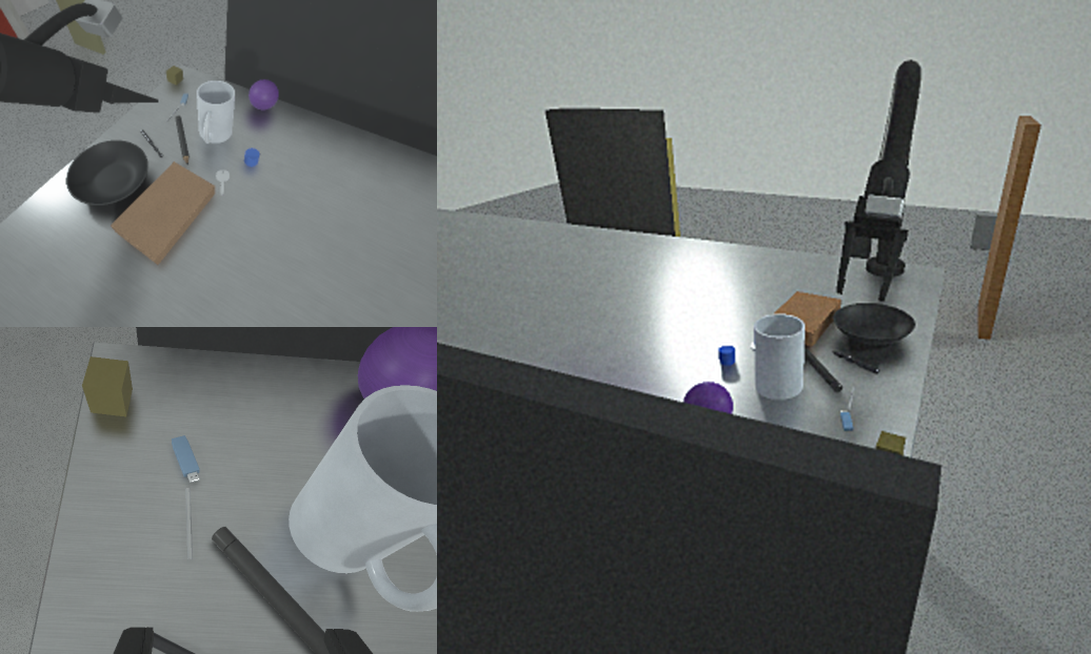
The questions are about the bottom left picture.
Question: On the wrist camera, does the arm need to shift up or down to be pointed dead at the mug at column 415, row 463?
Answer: up

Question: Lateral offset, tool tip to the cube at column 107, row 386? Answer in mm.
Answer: left 80 mm

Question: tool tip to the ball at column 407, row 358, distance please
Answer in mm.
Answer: ~250 mm

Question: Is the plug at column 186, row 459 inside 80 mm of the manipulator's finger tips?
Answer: no

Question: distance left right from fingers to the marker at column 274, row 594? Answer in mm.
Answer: right 36 mm

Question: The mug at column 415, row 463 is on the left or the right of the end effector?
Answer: right

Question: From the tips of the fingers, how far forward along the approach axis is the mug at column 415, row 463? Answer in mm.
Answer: ~128 mm

